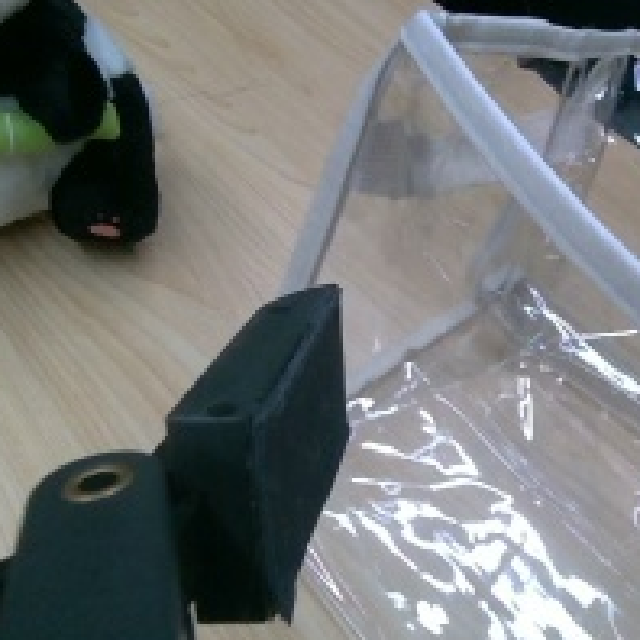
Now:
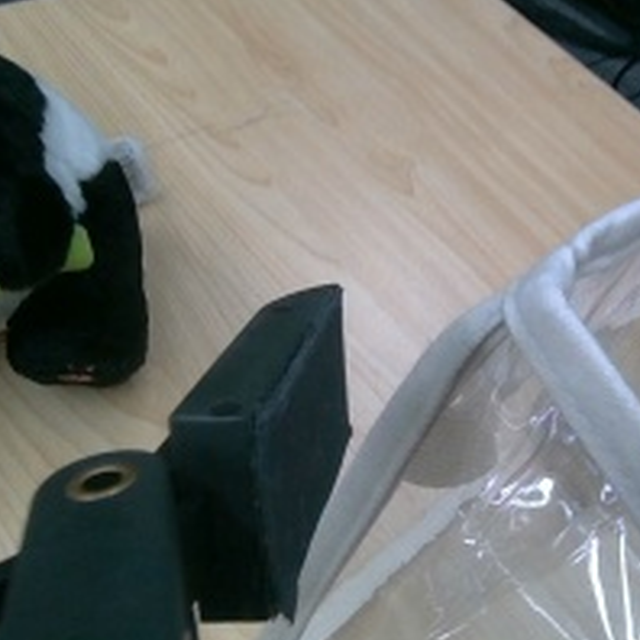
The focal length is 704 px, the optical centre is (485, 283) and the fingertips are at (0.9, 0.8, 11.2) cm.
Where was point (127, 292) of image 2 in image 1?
[144, 168]
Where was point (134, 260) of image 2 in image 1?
[148, 152]
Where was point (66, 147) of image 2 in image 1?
[100, 50]
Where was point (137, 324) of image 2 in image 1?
[151, 194]
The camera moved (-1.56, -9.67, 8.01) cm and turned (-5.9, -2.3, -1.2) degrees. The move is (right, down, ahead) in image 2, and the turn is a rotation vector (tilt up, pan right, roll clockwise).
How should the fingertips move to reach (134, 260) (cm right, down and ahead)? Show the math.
In image 1: (148, 152)
Lens distortion: small
With the camera's turn undone = (148, 152) rotated by (5.9, 2.3, 1.2) degrees = (178, 72)
Disparity in y = 72 - 260 = -188 px
Pixels from centre = 72 - 283 = -211 px
Depth = (focal length · move down - pixels from centre · move ahead) / disparity = (704 · (-9.67) - (-211) · 8.01) / (-188) = (-6807.68 - (-1690.11)) / (-188) = -5117.57 / (-188) = 27.2 cm
Right of the camera = (x - centre x) · depth / focal length = (134 - 485) · 27.2 / 704 = -13.6 cm
Down from the camera = (y - centre y) · depth / focal length = (260 - 283) · 27.2 / 704 = -0.9 cm
Offset = (right, down, depth) - fingertips = (-13.6, -0.9, 27.2) - (0.9, 0.8, 11.2) = (-14.5, -1.7, 16.0) cm
Between the fingers? no
